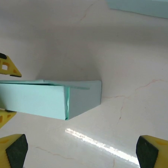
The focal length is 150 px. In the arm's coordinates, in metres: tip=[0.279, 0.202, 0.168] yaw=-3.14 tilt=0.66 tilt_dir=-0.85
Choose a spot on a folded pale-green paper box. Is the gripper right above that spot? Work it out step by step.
Folded pale-green paper box: at (46, 100)
Spot straight below the gripper: (125, 112)
Offset right in the picture ≈ -0.071 m
Offset up in the picture ≈ 0.022 m
Picture right, in the arm's axes = (cos(yaw), sin(yaw)) = (cos(-3.14), sin(-3.14)) = (-1.000, -0.002)
Picture up, in the arm's axes = (-sin(yaw), cos(yaw)) = (0.002, -1.000)
Move = offset right × picture right + offset up × picture up = -0.071 × (-1.000, -0.002) + 0.022 × (0.002, -1.000) = (0.071, -0.022) m
Target = tip + move = (0.279, 0.202) + (0.071, -0.022) = (0.350, 0.180) m
Distance to move = √(0.071² + (-0.022)²) = 0.074 m
Lined up (within 0.02 m)? 0.074 ≥ 0.02, so no
